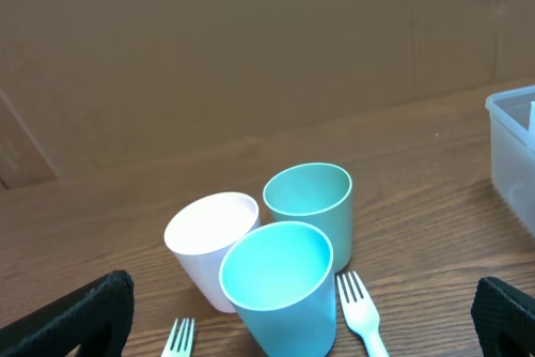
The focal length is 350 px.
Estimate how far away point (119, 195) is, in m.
0.53
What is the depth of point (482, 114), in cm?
52.3
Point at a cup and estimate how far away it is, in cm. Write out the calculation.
Pixel: (209, 224)
Opposite edges: (195, 284), (223, 192)
Size in the image = sqrt((223 - 195)^2 + (284 - 192)^2) = 96 px
True size: about 7.8 cm
Distance from the camera = focal length * true size / size in the image = 350 * 7.8 / 96 = 28.4 cm
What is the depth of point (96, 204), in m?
0.51
